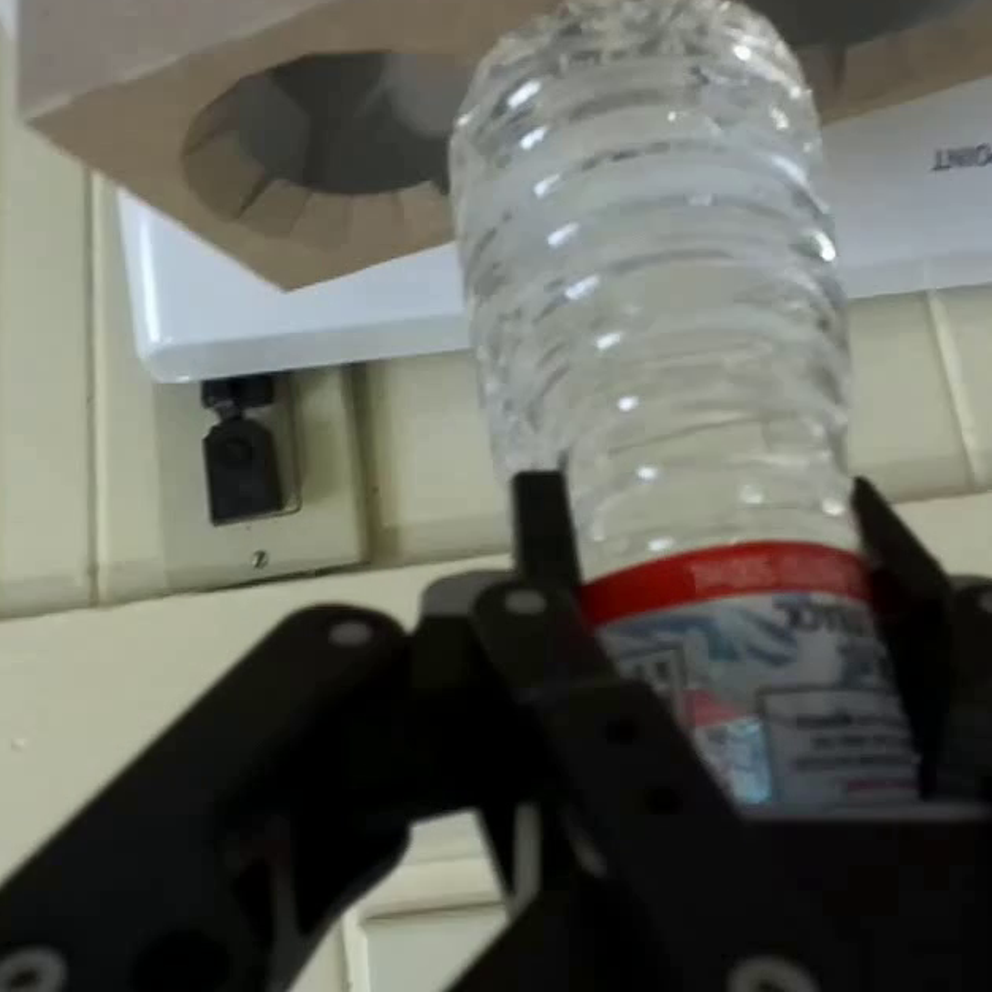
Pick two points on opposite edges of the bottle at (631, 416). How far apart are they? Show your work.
True size ≈ 5.0 cm
Opposite edges: (491, 438), (849, 384)
Apparent size = √((849 − 491)² + (438 − 384)²) = 362 px
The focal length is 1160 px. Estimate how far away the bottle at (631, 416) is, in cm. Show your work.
Distance = focal length × true size / apparent size = 1160 × 5.0 / 362 = 16.0 cm
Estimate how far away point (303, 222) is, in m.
0.29
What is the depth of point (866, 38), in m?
0.24
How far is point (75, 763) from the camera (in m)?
0.40
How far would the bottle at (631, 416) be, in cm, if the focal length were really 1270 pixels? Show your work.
Distance = focal length × true size / apparent size = 1270 × 5.0 / 362 = 17.5 cm
